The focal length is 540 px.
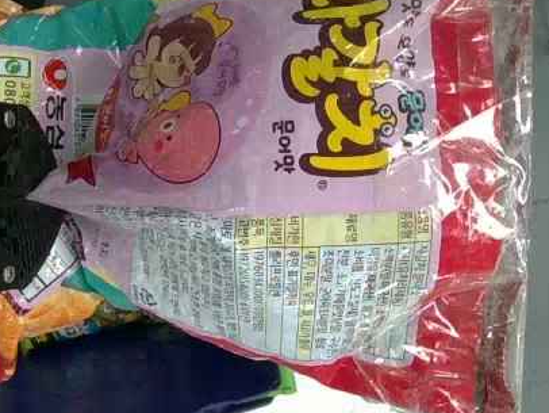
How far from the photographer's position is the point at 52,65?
7.41 inches

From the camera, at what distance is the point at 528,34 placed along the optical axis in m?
0.149

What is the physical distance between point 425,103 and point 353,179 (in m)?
0.028

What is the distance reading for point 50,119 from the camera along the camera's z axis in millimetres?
184

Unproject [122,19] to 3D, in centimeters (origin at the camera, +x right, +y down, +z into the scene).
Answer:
(-5.8, -7.1, 19.7)

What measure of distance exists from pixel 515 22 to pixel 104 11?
0.464ft

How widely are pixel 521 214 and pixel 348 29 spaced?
0.070m

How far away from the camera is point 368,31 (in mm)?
141

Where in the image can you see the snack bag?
(273, 102)

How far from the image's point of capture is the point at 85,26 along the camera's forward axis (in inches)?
7.66

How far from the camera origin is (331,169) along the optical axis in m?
0.136

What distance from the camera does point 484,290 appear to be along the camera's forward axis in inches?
6.09

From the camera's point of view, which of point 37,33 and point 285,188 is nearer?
point 285,188

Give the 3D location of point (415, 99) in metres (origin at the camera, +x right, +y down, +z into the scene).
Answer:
(0.037, -0.028, 0.141)

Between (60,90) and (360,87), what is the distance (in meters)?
0.111

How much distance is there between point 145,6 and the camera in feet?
0.648
